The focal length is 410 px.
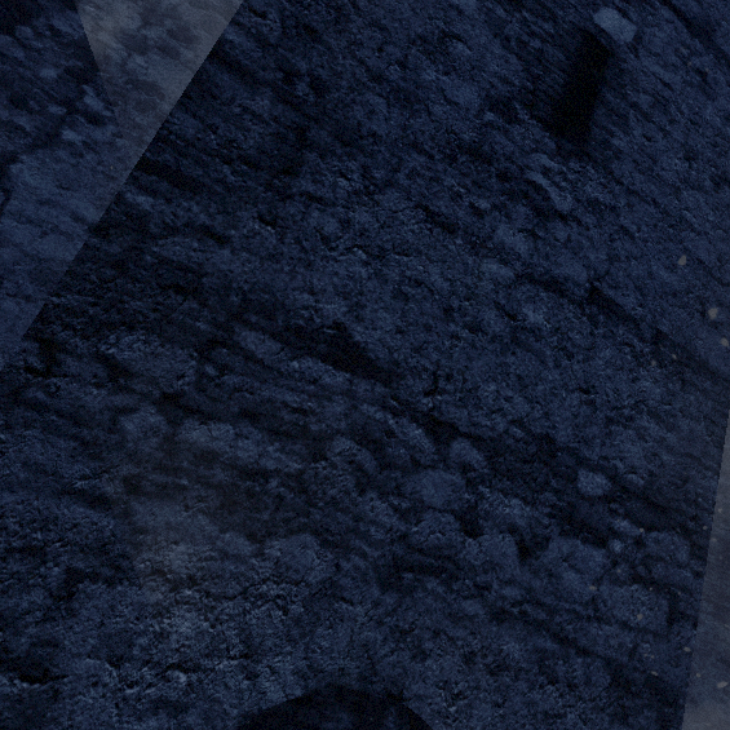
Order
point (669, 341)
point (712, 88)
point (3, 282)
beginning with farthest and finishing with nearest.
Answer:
point (3, 282)
point (712, 88)
point (669, 341)

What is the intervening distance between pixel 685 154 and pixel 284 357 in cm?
301

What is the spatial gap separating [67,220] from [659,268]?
4.74 metres

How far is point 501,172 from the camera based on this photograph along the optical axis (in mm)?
2234

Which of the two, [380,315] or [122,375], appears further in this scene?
[380,315]

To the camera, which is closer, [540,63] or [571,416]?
[571,416]

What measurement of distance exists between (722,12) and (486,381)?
3672 millimetres

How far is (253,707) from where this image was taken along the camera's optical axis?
1.47 meters

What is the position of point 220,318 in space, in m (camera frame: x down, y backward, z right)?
(-0.18, -1.67, -0.57)

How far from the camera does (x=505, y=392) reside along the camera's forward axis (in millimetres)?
2012

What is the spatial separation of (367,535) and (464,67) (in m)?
2.43

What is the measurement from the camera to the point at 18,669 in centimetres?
130

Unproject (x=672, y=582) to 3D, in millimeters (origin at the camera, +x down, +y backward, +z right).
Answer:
(1185, -2126, 1677)

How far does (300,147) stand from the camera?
1.91 m

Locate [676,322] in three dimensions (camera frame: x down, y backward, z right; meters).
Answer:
(-0.26, -2.46, 1.91)

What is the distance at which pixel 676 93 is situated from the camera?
2816 millimetres

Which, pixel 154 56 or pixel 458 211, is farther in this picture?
pixel 154 56

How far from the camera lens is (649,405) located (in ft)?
7.49

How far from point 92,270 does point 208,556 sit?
3.70 ft

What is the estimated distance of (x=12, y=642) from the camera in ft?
4.31

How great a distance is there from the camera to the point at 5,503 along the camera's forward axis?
1374 mm

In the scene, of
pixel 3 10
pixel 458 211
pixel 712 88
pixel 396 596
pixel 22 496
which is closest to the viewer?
pixel 22 496

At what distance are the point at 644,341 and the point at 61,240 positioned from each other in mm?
4679
